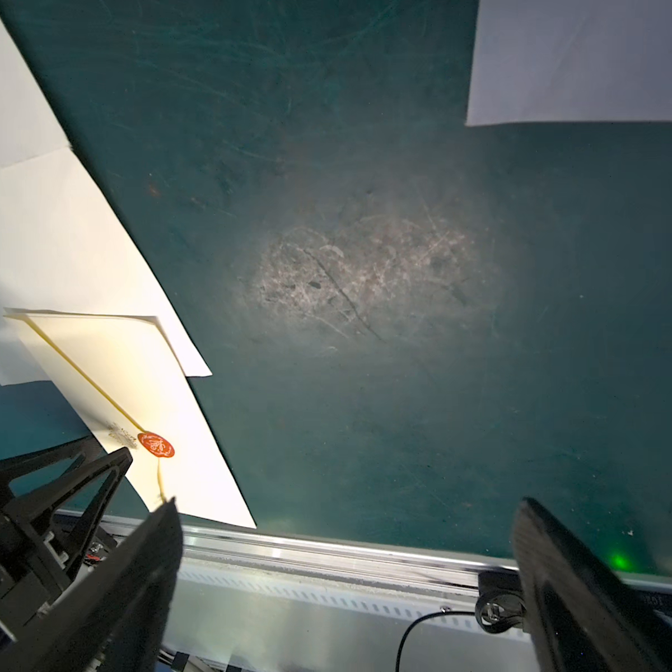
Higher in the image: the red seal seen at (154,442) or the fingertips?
the red seal seen at (154,442)

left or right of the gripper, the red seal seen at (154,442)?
left

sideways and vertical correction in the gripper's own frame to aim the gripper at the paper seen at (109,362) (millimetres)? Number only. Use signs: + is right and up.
[-151, -48]

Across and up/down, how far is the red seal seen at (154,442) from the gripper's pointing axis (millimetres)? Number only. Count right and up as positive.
[-145, -125]

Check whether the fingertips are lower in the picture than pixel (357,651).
no

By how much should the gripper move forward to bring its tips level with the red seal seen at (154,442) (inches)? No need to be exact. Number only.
6

